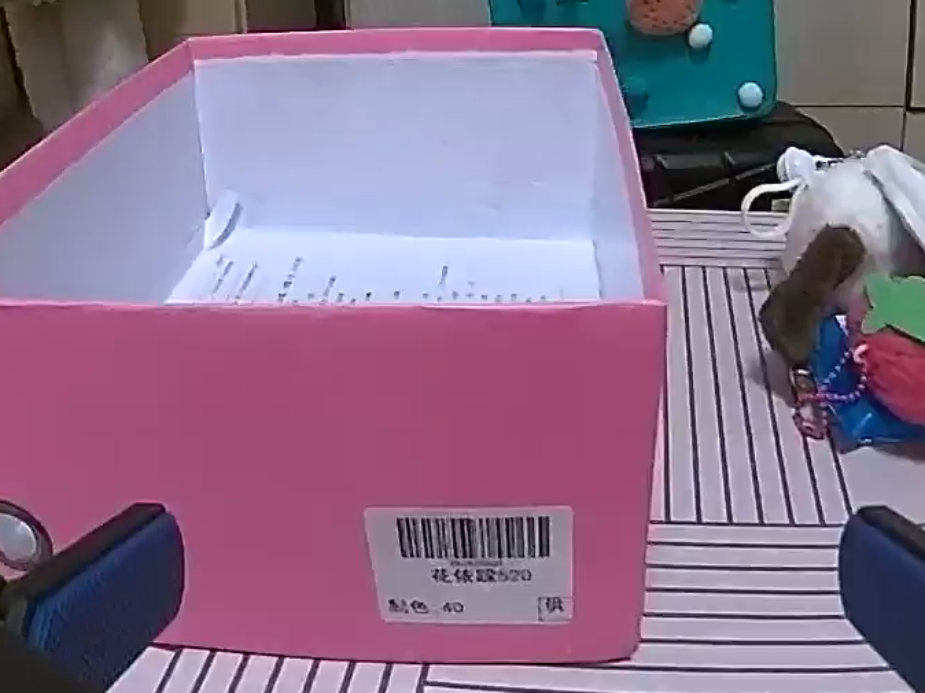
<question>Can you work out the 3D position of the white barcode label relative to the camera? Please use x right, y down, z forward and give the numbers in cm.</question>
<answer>(-0.7, 7.2, 24.6)</answer>
